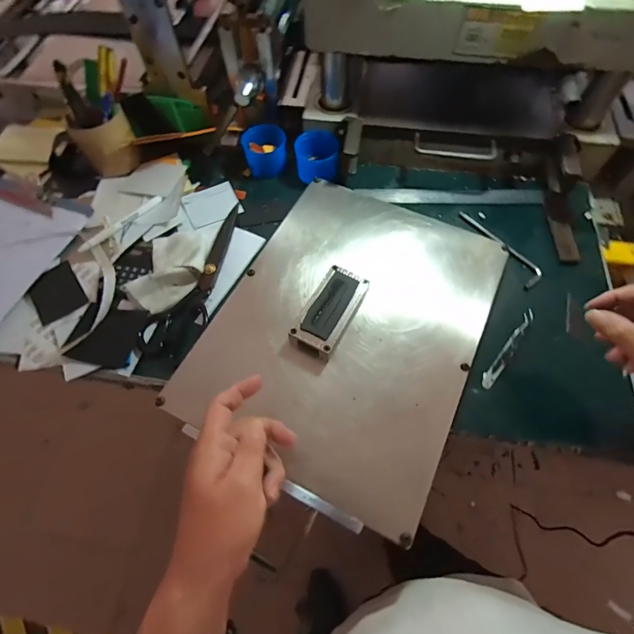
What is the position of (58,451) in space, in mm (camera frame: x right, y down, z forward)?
(-956, 497, 1352)

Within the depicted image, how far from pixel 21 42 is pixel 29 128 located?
0.621 feet

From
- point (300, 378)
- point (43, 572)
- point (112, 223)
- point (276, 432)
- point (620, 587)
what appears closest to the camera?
point (276, 432)

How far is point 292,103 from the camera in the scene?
0.563m

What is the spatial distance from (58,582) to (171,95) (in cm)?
154.1

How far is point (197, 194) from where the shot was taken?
550mm

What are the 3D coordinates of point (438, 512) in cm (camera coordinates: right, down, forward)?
(37.8, 60.6, 113.6)

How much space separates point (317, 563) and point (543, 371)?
950mm

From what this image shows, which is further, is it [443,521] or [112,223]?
[443,521]

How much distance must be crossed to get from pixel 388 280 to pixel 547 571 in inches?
47.87

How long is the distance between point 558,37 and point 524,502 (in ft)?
4.271

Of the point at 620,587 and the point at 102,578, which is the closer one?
the point at 620,587

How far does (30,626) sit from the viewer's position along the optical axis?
1.058 metres

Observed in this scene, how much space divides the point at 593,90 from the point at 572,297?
0.911 feet

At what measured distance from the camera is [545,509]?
3.935 ft

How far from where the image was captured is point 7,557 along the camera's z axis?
116.1 centimetres

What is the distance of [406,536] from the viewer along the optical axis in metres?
0.333

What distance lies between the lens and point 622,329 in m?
0.316

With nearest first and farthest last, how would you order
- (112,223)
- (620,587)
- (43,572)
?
1. (112,223)
2. (620,587)
3. (43,572)

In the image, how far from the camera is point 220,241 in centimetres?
51.4

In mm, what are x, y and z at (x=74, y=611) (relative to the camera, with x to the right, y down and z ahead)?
(-826, 1000, 1244)

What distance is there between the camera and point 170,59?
531mm
